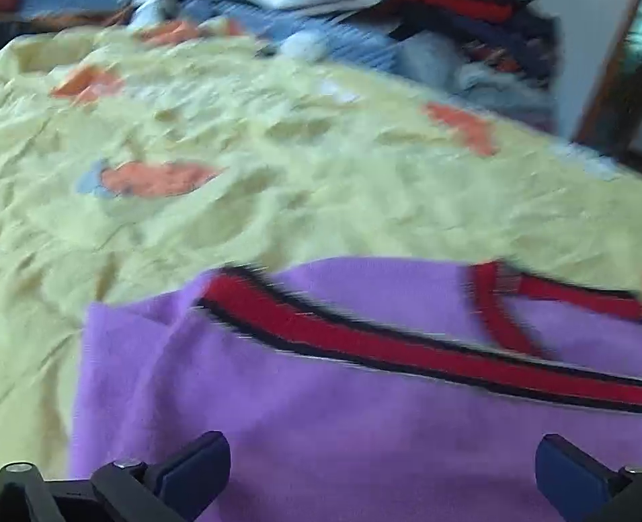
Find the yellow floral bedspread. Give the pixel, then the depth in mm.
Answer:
(190, 194), 300 mm

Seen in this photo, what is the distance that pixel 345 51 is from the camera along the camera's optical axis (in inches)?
32.85

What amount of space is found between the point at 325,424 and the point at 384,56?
832mm

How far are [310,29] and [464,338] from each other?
0.813 meters

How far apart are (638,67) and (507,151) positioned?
403.5 centimetres

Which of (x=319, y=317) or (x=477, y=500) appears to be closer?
(x=477, y=500)

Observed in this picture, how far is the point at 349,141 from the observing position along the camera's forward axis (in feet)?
1.397

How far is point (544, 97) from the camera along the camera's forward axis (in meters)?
1.872

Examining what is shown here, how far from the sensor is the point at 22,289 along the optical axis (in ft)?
0.684

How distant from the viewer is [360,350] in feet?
0.691

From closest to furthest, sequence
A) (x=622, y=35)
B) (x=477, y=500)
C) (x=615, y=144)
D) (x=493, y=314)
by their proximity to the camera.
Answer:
(x=477, y=500)
(x=493, y=314)
(x=622, y=35)
(x=615, y=144)

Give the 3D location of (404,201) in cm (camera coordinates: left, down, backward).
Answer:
(-5.9, -4.3, -35.6)

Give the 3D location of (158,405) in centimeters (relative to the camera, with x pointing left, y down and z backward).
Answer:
(5.9, 4.9, -16.6)

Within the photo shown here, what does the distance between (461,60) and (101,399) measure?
196.1 centimetres

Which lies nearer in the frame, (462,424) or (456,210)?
(462,424)

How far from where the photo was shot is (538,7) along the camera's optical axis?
195.9 centimetres

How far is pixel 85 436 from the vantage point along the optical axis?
0.150 m

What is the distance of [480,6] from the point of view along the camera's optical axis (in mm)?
1653
